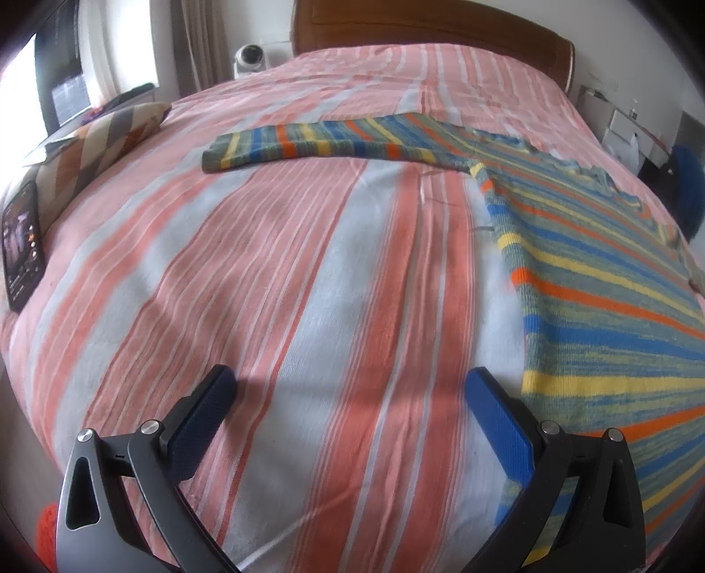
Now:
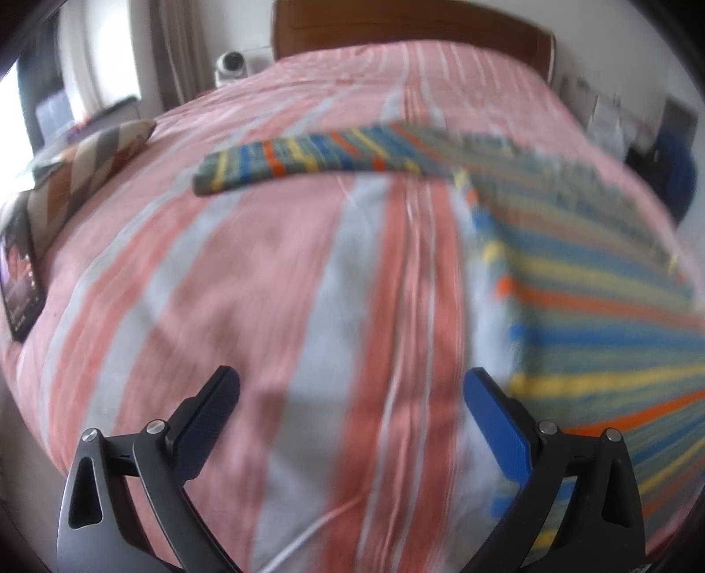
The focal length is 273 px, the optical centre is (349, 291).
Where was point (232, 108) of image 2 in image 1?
[248, 96]
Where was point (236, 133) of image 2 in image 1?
[250, 118]
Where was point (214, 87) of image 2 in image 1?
[232, 78]
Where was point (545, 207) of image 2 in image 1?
[561, 204]
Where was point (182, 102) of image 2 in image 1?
[198, 89]
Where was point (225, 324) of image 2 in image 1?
[221, 300]
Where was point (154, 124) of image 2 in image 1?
[169, 108]
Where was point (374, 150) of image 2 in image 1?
[388, 138]
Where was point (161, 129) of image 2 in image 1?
[176, 113]
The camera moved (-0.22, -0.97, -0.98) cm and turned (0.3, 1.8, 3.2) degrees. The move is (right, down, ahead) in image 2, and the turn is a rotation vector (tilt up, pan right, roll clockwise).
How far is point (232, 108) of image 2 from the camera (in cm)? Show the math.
Same point in image 1: (248, 96)
Lens distortion: too large to triangulate
Depth by eye ≈ 43.7 cm
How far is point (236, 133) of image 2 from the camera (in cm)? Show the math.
Same point in image 1: (250, 118)
Lens distortion: too large to triangulate
Depth by eye ≈ 31.3 cm
